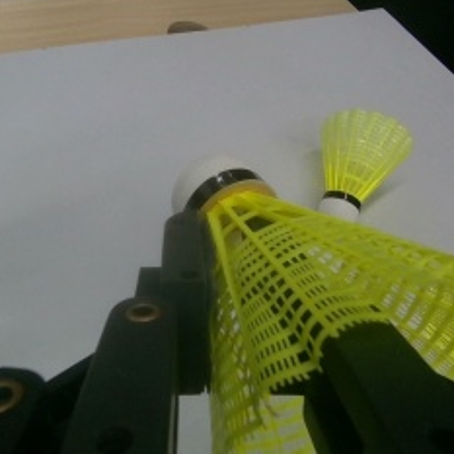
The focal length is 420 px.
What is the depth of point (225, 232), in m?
0.096
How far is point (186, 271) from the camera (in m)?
0.082
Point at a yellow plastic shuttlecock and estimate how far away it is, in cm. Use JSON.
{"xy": [365, 139], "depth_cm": 28.3}
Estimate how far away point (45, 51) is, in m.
0.326
